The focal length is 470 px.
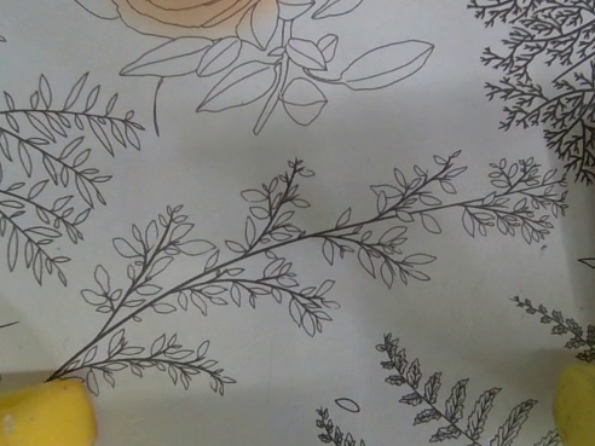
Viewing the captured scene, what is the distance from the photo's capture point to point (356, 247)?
96 mm

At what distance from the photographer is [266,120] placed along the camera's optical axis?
97 millimetres

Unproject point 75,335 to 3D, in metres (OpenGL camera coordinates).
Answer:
(-0.045, -0.023, -0.096)

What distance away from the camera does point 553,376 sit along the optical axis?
9.6 cm

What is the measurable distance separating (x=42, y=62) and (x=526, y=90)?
0.101 meters

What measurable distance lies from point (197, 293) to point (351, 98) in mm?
51

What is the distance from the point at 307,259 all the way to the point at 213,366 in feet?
0.095

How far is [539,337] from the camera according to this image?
0.314ft

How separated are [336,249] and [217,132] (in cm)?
3.4

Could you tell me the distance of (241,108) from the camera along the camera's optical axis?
0.097 meters

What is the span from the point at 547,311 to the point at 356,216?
1.75 inches

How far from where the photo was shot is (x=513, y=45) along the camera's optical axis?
97mm

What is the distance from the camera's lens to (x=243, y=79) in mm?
97

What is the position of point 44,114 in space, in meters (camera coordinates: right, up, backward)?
(-0.052, 0.022, -0.097)

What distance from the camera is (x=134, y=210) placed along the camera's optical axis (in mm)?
96

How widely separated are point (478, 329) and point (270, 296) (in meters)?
0.043

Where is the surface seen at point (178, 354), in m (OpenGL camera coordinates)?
(-0.024, -0.027, -0.096)

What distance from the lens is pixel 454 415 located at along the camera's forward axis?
0.313ft
